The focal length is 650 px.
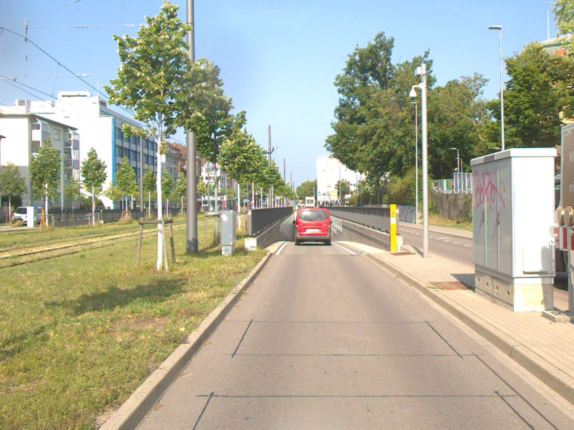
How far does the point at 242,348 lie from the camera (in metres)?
7.44

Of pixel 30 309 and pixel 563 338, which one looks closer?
pixel 563 338

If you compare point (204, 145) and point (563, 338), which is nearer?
point (563, 338)

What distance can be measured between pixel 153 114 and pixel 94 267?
5.75 m

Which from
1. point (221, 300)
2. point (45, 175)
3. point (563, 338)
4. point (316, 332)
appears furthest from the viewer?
point (45, 175)

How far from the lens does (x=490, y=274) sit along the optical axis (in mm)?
10014

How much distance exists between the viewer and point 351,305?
10530mm

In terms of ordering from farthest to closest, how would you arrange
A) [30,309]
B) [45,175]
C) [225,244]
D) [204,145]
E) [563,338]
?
[45,175]
[204,145]
[225,244]
[30,309]
[563,338]

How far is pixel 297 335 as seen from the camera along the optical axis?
8.14 m

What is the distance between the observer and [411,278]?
13582 mm

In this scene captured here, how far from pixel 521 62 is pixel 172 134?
5717 cm

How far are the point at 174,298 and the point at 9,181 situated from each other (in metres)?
67.6

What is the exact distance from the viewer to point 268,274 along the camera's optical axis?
15.8m

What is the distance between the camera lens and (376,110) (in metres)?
79.2

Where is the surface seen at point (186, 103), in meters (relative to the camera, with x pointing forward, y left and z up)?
(15.80, 2.40, 2.54)

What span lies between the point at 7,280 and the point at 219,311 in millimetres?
8001

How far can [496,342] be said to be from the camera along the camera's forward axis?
736 centimetres

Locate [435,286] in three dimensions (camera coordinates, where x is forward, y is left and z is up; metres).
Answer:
(12.17, -2.81, -1.28)

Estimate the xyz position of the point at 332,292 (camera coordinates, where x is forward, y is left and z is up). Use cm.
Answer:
(1219, -86, -138)

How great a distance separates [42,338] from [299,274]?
349 inches

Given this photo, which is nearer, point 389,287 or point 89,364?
point 89,364

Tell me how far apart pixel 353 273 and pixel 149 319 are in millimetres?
8268

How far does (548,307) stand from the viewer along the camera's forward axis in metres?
8.75
